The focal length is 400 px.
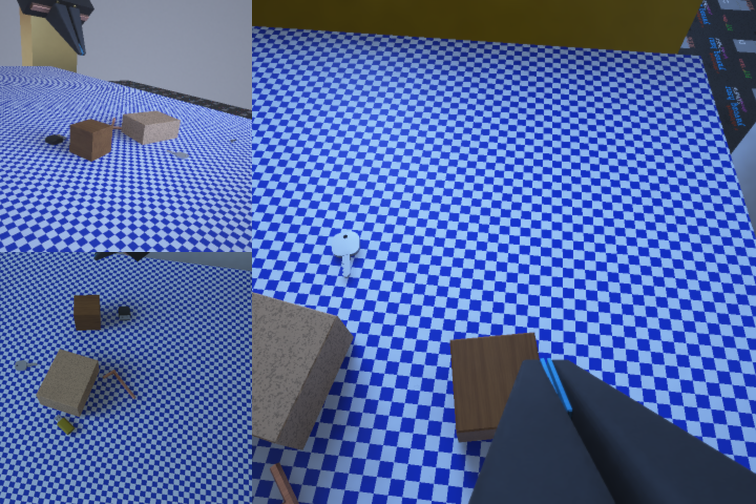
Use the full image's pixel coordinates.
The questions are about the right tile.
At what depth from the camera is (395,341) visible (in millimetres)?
296

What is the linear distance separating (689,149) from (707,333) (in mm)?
196

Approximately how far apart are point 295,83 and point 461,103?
0.191m

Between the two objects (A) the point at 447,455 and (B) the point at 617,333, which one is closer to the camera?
(A) the point at 447,455

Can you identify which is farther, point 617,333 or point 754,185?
point 754,185

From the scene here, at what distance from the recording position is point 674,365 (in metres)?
0.304

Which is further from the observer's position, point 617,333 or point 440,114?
point 440,114

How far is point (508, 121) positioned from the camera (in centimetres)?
42.5

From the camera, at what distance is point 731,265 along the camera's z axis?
1.157ft

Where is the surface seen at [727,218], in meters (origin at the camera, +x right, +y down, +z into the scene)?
(0.199, -0.031, 0.378)

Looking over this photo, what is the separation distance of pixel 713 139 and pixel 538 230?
8.60 inches

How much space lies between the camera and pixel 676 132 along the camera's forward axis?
0.432 m

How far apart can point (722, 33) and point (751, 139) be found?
170.4cm

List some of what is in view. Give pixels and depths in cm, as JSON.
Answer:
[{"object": "cube", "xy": [486, 380], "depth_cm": 23.5}, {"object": "key", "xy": [346, 248], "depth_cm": 32.9}]

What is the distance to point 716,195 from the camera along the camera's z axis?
39.1cm

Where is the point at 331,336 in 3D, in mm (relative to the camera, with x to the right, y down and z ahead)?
(-114, 56, 255)

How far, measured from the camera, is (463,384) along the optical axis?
23.3 centimetres

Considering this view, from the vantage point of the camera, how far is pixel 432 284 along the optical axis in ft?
1.058
